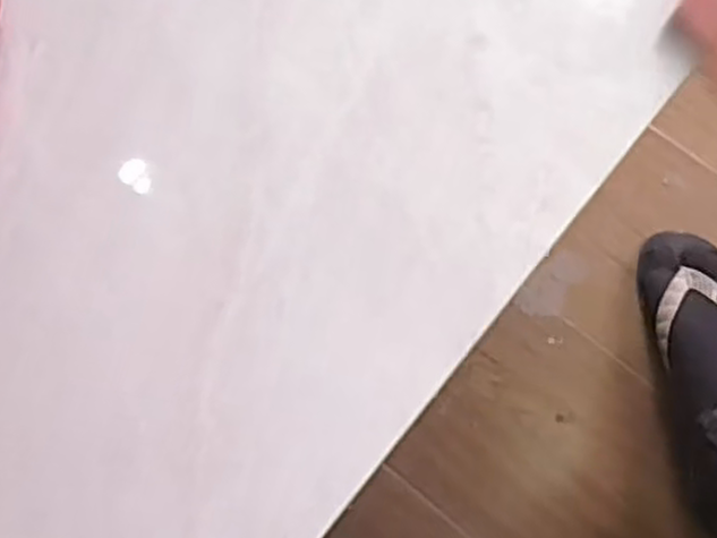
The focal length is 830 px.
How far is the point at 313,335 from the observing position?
372mm

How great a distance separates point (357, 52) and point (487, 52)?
6.2 centimetres

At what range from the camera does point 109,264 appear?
393 mm

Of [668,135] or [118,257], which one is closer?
[118,257]

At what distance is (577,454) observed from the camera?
2.495 ft

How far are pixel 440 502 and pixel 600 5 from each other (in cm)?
52.1

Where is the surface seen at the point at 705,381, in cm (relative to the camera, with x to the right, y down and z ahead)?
(28.4, 9.1, 67.1)

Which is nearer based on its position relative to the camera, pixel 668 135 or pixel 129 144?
pixel 129 144

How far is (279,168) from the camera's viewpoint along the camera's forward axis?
387 millimetres

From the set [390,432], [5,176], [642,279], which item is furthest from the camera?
[642,279]

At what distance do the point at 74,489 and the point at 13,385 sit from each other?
0.172 ft

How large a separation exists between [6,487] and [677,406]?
1.698 ft

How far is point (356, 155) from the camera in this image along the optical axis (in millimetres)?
380

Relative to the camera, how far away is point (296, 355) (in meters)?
0.371

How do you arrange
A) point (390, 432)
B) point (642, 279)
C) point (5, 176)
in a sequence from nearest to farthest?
point (390, 432) < point (5, 176) < point (642, 279)

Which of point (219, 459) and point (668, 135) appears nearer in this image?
point (219, 459)

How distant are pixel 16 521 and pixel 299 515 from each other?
0.392 feet

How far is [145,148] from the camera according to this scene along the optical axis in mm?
396

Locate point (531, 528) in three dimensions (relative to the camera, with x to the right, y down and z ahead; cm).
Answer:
(15.5, 22.2, 76.1)

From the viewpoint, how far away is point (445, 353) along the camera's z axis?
1.195ft

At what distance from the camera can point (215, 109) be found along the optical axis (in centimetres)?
39.9

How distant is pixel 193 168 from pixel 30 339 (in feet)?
0.328

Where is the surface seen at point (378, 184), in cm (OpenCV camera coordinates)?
(1.0, -3.9, 37.6)
